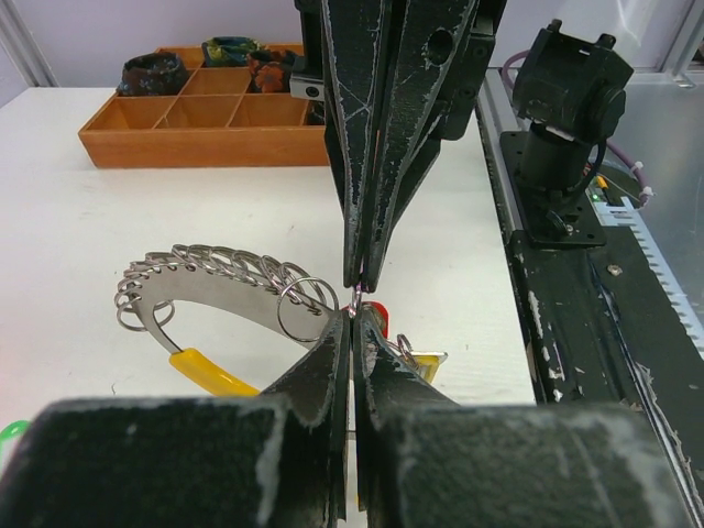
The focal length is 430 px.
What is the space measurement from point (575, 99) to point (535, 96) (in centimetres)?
3.8

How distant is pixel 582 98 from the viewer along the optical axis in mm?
339

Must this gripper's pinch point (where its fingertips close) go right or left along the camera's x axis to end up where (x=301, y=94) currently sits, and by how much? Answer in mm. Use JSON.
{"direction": "left", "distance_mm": 23}

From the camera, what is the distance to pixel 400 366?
0.310ft

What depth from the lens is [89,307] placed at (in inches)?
14.39

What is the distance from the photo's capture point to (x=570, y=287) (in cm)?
36.3

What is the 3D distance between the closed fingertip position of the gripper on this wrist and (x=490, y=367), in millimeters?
202

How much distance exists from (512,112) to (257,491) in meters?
0.623

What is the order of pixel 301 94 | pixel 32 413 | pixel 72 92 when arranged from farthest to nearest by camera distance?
pixel 72 92, pixel 32 413, pixel 301 94

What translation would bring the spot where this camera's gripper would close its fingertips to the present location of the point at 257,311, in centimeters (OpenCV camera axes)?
(-3.7, 0.0, 1.7)

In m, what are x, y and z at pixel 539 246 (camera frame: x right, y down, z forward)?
(0.166, -0.015, 0.393)

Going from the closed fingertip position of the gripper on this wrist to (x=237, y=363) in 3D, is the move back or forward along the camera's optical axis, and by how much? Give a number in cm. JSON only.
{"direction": "forward", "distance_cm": 17.5}

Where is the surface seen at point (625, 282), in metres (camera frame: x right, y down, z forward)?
(0.226, 0.016, 0.361)

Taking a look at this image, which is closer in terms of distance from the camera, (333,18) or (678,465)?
(333,18)

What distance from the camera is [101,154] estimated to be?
0.498 metres

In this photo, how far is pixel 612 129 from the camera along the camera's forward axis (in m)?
0.374

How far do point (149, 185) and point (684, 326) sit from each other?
0.534 m

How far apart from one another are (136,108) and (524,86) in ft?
1.511

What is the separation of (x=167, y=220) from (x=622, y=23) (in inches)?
17.42

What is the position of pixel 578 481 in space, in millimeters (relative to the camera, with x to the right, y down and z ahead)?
(15, 15, 30)

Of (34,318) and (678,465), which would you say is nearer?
(678,465)

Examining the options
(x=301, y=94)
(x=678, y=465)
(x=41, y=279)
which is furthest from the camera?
(x=41, y=279)

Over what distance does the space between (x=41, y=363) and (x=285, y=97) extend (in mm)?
379

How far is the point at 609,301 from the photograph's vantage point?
0.347 meters

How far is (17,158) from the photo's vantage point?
534 millimetres

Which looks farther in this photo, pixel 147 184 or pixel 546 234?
pixel 147 184

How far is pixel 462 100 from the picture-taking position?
166mm
